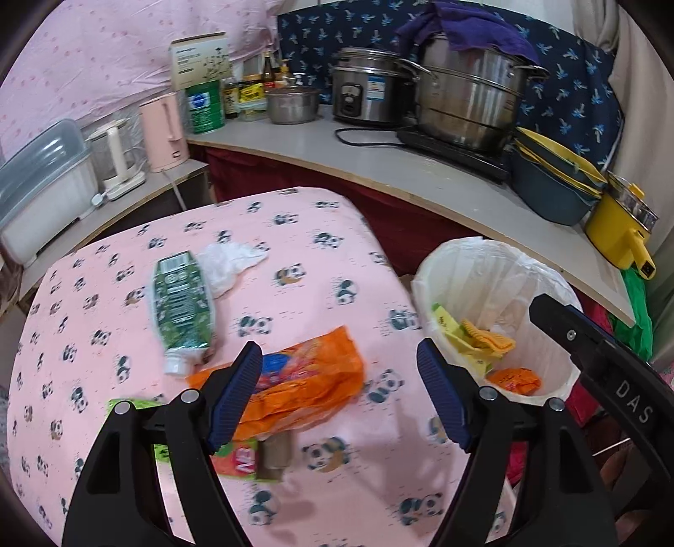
Give a pixel on the panda-print cloth, and its distance along the optical axis in centimetres.
Answer: [295, 235], 34.9cm
What's the camera-distance offset of the spot at pixel [376, 232] beyond the spot at pixel [202, 346]?
Answer: About 41.8cm further away.
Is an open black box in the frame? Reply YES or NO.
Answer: NO.
From this vantage point, how far off is the orange wrapper at pixel [303, 383]?
Answer: That's 18.5cm.
